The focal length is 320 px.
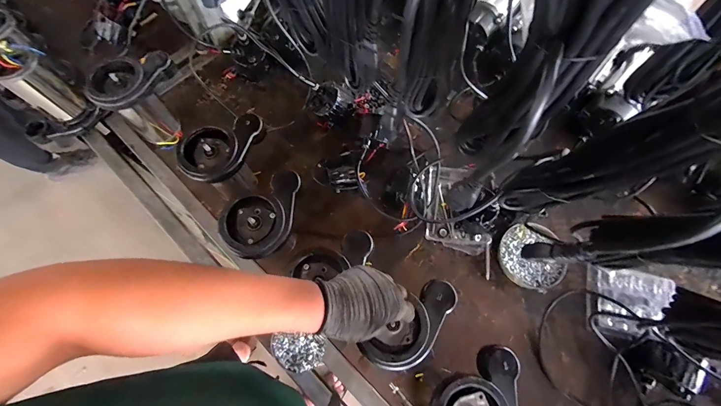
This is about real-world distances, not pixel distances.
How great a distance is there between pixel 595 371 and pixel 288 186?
2.303 feet

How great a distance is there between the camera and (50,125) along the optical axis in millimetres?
751

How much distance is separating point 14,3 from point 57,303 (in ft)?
4.078

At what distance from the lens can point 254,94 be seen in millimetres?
886

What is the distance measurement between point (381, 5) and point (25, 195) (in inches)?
78.18

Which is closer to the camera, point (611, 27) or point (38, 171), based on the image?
point (611, 27)

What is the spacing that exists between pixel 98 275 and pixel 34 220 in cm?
187.6

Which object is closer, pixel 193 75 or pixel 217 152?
pixel 217 152

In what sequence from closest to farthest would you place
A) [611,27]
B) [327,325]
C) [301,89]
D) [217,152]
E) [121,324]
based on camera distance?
1. [611,27]
2. [121,324]
3. [327,325]
4. [217,152]
5. [301,89]

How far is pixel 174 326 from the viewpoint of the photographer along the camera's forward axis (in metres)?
0.323

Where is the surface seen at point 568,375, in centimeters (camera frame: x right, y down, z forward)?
(41.3, 34.2, 64.6)

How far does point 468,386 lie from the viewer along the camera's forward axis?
468mm

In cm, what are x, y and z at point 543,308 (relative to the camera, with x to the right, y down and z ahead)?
(38.1, 21.8, 67.4)

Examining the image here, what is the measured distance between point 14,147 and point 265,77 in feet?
4.007

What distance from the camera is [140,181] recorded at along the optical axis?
80.8cm

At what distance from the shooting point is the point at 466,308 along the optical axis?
2.279 feet

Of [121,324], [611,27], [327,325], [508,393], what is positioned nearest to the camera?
[611,27]

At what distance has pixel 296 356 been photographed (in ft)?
2.058

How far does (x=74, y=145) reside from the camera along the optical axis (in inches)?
59.58

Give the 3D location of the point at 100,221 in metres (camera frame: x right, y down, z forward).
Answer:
(-1.405, 0.100, 1.757)

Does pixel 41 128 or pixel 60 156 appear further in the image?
pixel 60 156

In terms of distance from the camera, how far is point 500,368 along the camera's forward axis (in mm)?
480

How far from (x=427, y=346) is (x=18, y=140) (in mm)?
1727
